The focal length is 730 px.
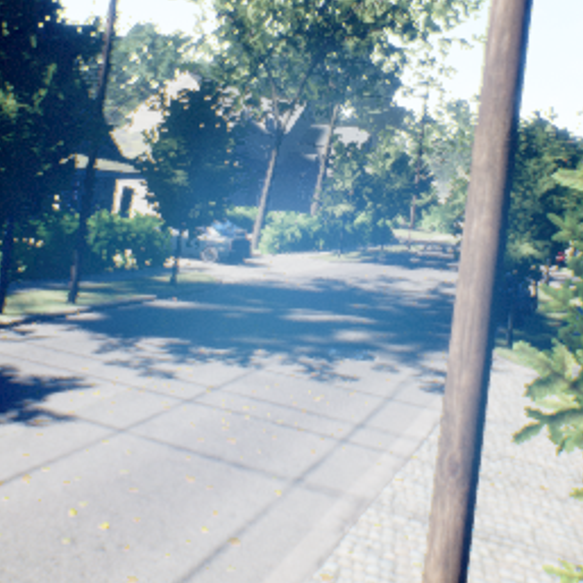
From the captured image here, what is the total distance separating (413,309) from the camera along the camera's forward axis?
81.4 ft

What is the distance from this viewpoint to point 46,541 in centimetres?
769

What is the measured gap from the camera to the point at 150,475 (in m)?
9.44

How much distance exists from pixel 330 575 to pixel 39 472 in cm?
368

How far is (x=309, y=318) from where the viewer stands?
68.4ft

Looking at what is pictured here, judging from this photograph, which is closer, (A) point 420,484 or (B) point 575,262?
(B) point 575,262

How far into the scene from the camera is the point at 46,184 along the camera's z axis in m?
15.3

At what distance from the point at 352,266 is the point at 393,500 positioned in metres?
26.7

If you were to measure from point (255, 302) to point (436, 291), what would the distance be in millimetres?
10608

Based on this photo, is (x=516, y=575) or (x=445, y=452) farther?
(x=516, y=575)

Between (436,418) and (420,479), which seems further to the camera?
(436,418)

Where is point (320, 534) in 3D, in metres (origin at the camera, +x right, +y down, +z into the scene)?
(0.35, 2.51, 8.44)

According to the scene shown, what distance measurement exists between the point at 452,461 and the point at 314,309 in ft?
61.4

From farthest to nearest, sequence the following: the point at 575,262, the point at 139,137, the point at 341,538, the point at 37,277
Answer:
the point at 139,137, the point at 37,277, the point at 341,538, the point at 575,262

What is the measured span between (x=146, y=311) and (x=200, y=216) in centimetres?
418

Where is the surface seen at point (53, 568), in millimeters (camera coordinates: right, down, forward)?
(-2122, 2395, 7252)

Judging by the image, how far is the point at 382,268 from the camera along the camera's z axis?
36.4 m

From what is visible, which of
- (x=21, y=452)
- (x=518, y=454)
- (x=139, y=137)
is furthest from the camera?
(x=139, y=137)

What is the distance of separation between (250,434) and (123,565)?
3.92 meters

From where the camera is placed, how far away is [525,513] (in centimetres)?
946

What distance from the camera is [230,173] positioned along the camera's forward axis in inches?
855

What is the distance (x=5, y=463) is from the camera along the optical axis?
9286 mm

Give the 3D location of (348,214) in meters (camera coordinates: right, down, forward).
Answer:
(3.02, -4.20, 37.52)
